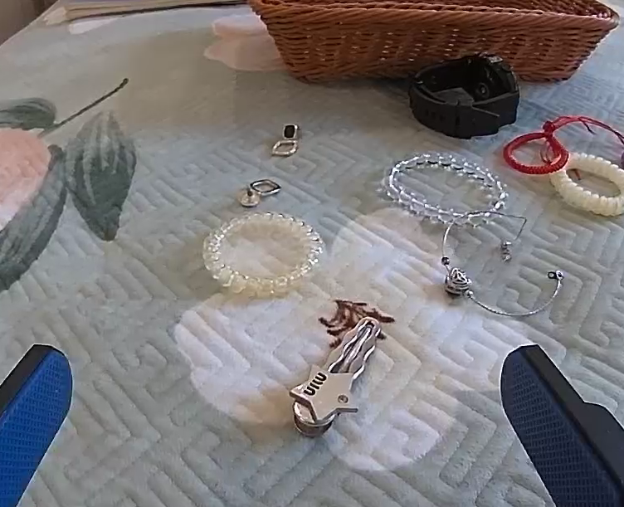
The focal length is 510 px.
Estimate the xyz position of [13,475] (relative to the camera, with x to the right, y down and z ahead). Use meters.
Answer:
(-0.055, 0.043, 0.078)

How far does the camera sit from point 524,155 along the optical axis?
0.950 ft

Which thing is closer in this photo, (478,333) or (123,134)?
(478,333)

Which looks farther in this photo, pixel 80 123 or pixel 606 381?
pixel 80 123

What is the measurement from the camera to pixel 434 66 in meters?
0.324

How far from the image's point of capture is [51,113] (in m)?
0.347

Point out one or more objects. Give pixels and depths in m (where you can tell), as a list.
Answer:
- wire bangle (500, 277)
- red cord (538, 148)
- cream coil (592, 190): 0.268 m
- metal hair clip (338, 372): 0.185 m
- black watch (463, 95)
- clear coil band (264, 252)

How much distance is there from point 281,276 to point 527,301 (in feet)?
0.360

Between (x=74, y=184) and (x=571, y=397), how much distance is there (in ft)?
0.911

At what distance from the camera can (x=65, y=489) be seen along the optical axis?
15.2 cm

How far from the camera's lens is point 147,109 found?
0.343 m

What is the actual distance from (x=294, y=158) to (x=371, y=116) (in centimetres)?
6.7

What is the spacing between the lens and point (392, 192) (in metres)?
0.267

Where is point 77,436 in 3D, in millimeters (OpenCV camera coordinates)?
(-85, 70, 167)

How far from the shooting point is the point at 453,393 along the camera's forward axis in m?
0.182

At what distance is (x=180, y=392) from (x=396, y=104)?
0.242 metres

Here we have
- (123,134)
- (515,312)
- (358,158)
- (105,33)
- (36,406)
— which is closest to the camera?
(36,406)

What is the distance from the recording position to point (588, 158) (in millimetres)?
277
